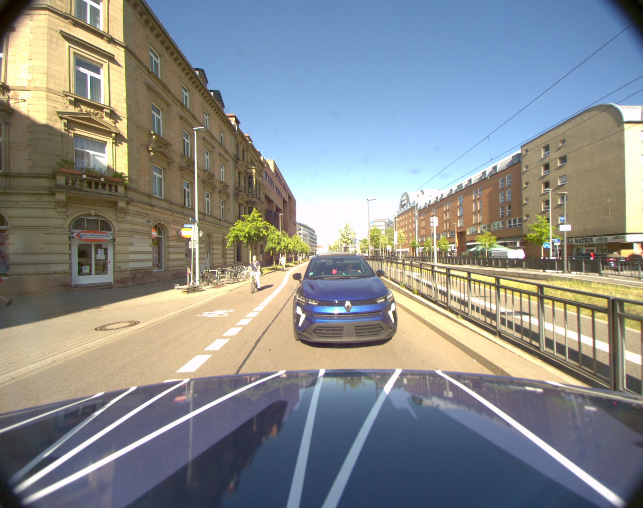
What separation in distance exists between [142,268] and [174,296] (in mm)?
4752

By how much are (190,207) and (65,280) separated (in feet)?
29.7

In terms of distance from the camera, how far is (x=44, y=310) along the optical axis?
25.7 feet

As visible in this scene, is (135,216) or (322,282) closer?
(322,282)

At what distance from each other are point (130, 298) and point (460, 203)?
6928 centimetres

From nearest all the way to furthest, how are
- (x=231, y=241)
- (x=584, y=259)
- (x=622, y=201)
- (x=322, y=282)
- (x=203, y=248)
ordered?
(x=322, y=282) → (x=584, y=259) → (x=203, y=248) → (x=231, y=241) → (x=622, y=201)

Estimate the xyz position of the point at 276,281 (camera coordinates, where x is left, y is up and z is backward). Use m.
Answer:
(3.26, -1.74, -15.92)

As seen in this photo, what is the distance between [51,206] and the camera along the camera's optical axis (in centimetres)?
996

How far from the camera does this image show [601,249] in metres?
28.6

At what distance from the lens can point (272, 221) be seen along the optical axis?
46555 mm

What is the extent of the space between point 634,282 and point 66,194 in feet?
82.0

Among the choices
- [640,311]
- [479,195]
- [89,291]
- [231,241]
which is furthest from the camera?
[479,195]

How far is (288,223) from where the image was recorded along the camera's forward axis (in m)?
63.2

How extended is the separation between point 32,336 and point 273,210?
4282 cm

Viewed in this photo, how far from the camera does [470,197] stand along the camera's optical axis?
52.9 m

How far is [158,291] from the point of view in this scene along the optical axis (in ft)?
37.1

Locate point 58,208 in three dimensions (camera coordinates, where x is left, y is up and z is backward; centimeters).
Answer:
(1174, 211, -1005)

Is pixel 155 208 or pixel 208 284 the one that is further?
pixel 155 208

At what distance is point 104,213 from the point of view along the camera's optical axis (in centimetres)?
1124

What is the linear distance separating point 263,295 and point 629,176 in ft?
135

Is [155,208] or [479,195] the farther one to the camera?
[479,195]

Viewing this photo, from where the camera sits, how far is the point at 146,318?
258 inches

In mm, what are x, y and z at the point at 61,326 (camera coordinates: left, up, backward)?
(6988, -1858, -6042)
